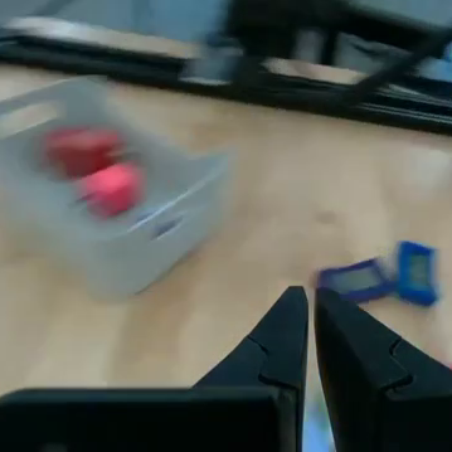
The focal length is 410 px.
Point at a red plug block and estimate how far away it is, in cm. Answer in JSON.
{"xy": [112, 185], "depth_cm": 37.4}
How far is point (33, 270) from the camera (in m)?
0.336
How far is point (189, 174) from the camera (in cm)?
38.3
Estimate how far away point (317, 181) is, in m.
0.488
